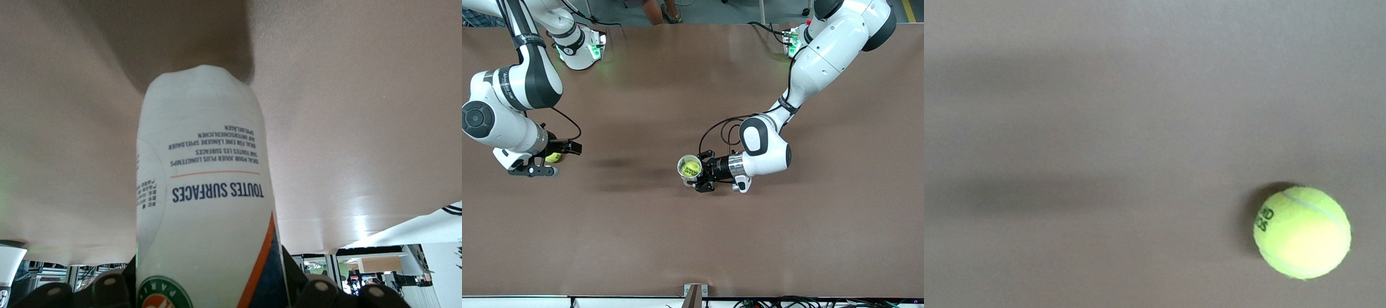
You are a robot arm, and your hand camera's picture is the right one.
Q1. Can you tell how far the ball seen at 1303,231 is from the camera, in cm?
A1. I'd say 32.3 centimeters.

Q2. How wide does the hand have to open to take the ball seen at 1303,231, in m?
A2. I'd say 0.068 meters.

